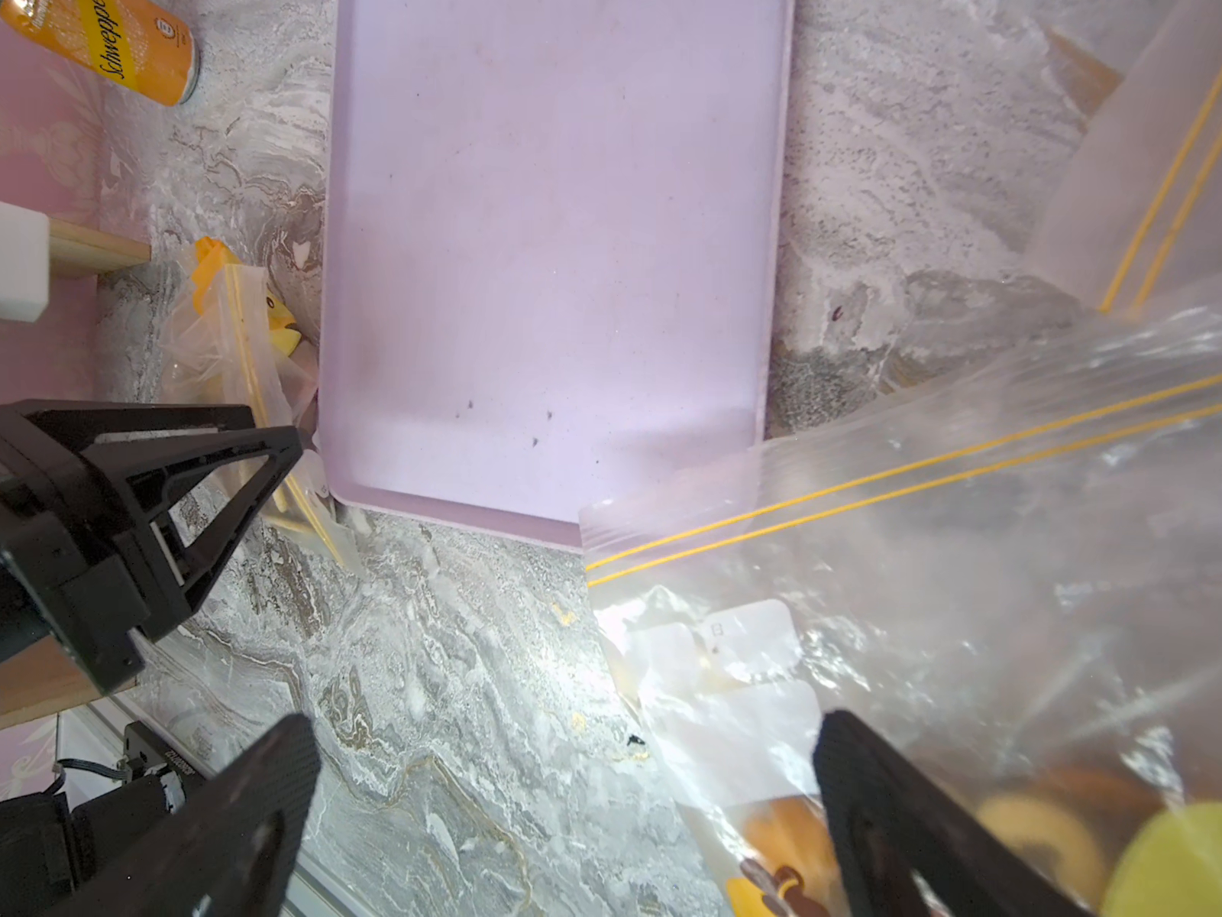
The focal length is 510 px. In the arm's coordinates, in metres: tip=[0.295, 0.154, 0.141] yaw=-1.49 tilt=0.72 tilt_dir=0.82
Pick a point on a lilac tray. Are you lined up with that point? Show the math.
Lilac tray: pixel (555, 150)
Spot straight below the gripper: (693, 630)
Gap right in the picture ≈ -0.078 m
Gap up in the picture ≈ 0.192 m
Picture right, in the arm's axes = (cos(yaw), sin(yaw)) = (cos(-1.49), sin(-1.49)) = (0.081, -0.997)
Picture up, in the arm's axes = (-sin(yaw), cos(yaw)) = (0.997, 0.081)
Move = gap right × picture right + gap up × picture up = -0.078 × (0.081, -0.997) + 0.192 × (0.997, 0.081) = (0.185, 0.093) m
New position = tip + move = (0.295, 0.154) + (0.185, 0.093) = (0.480, 0.247) m
Distance to move = √(0.185² + 0.093²) = 0.207 m
Lined up (within 0.02 m)? 0.207 ≥ 0.02, so no
